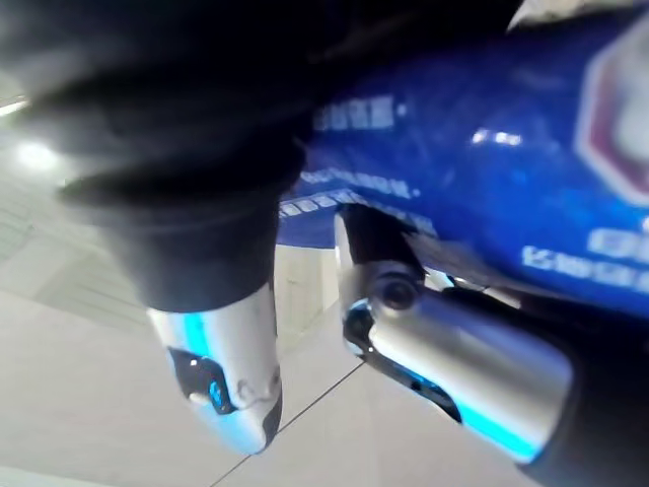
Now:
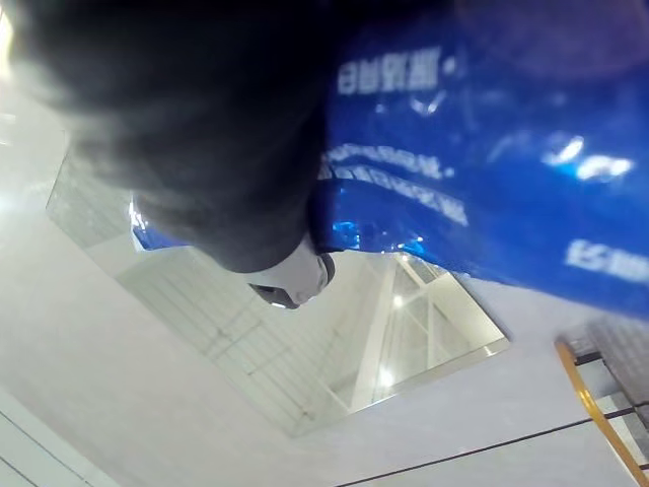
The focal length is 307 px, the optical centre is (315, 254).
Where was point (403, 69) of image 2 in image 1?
moved
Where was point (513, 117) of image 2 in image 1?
moved
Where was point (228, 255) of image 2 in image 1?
moved
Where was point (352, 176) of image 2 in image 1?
moved
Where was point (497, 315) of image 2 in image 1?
hidden
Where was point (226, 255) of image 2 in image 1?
moved
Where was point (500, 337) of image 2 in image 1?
hidden
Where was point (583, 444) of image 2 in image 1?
hidden
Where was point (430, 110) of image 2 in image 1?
moved
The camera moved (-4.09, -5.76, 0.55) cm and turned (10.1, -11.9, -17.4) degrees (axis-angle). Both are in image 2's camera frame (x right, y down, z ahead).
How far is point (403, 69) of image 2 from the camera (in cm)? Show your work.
Same point in image 1: it moved, so can't triangulate
Depth ≈ 5.7 cm
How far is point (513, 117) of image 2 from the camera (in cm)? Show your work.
Same point in image 1: it moved, so can't triangulate
Depth ≈ 5.0 cm
